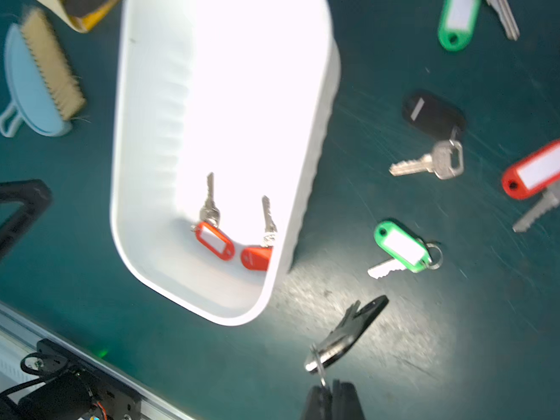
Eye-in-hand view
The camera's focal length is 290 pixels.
Measure the straight-line distance from the red-tagged key at (528, 176) to the black-tagged key at (428, 112). I need it in inches.
=> 3.2 inches
The black-tagged key at (428, 112): how long in inches?
=> 1.9 inches
Tell me how far into the scene the black-tagged key at (428, 112) sits, measured from the camera. I need it in inches.
=> 8.4 inches
